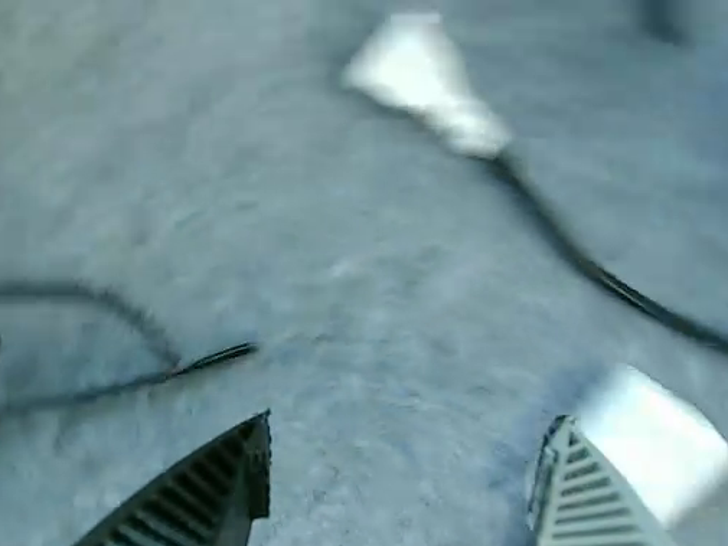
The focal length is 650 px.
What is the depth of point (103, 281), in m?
0.24
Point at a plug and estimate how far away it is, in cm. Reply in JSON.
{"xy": [420, 72], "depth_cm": 20.9}
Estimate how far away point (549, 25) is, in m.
0.20
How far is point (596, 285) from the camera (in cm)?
19.9
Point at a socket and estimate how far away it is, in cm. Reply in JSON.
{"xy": [658, 440], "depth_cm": 19.7}
